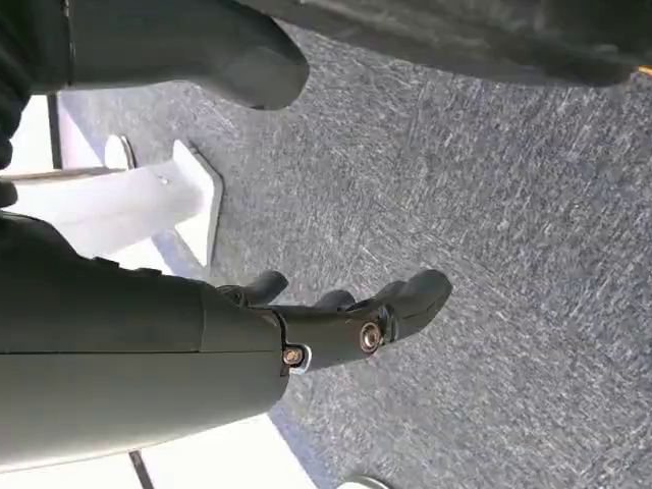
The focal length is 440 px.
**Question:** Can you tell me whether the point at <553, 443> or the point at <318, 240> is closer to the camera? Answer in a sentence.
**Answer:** For the point at <553, 443> versus the point at <318, 240>, closer to the camera is the point at <553, 443>.

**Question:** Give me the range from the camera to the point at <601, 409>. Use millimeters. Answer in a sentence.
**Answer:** The point at <601, 409> has a depth from the camera of 668 millimeters.

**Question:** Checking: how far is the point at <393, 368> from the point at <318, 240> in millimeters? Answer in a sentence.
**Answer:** The point at <393, 368> and the point at <318, 240> sit about 371 millimeters from each other.

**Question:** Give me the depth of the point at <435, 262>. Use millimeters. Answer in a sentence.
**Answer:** Seen from the camera, the point at <435, 262> lies at a depth of 870 millimeters.

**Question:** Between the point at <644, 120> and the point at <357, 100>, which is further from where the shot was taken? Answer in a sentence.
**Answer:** Of the point at <357, 100> and the point at <644, 120>, the one farther from the camera is the point at <357, 100>.

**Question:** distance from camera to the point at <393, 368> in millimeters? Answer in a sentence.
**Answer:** The estimated depth of the point at <393, 368> from the camera is 1018 millimeters.

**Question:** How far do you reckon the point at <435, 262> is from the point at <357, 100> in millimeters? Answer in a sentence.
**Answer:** The distance separating the point at <435, 262> and the point at <357, 100> is roughly 386 millimeters.

